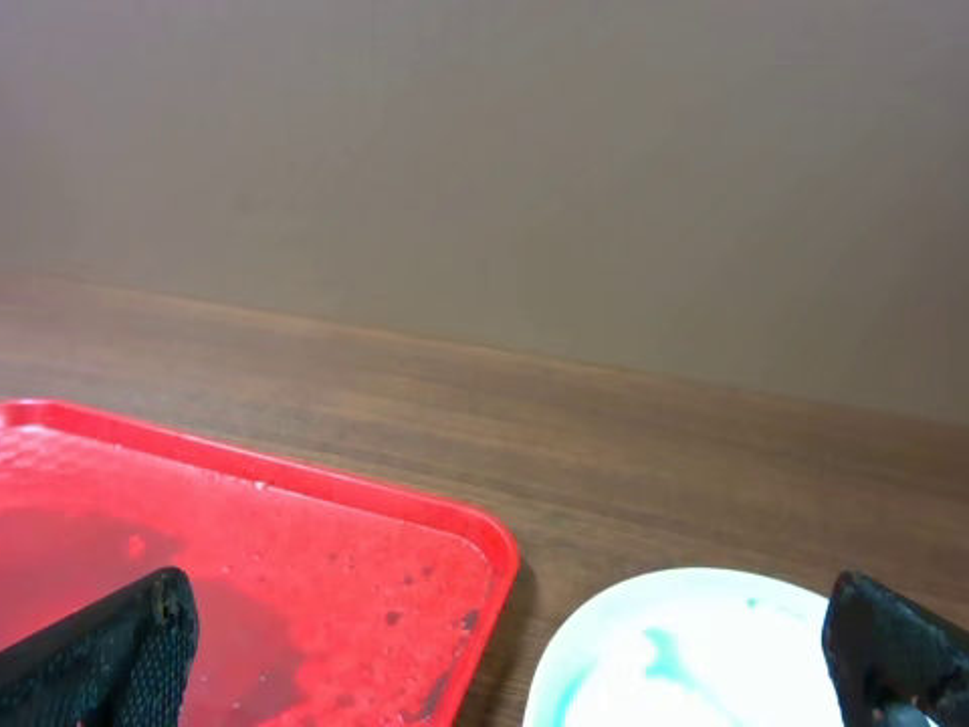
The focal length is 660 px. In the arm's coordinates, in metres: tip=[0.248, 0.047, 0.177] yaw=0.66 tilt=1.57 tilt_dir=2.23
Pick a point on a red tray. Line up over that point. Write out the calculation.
Red tray: pixel (43, 497)
Where the gripper would land: below the image
Offset right in the image ~ -0.275 m
Offset up in the image ~ 0.250 m
Image right, in the arm's axes = (cos(yaw), sin(yaw)) = (cos(0.66), sin(0.66)) = (0.790, 0.613)
Image up, in the arm's axes = (-sin(yaw), cos(yaw)) = (-0.613, 0.790)
Move = offset right * image right + offset up * image up = -0.275 * (0.790, 0.613) + 0.250 * (-0.613, 0.790) = (-0.371, 0.029) m
Goal = tip + move = (0.248, 0.047) + (-0.371, 0.029) = (-0.123, 0.076) m
Length of the move = sqrt((-0.371)**2 + 0.029**2) = 0.372 m
Lined up to begin with (within 0.02 m)? 0.372 >= 0.02, so no
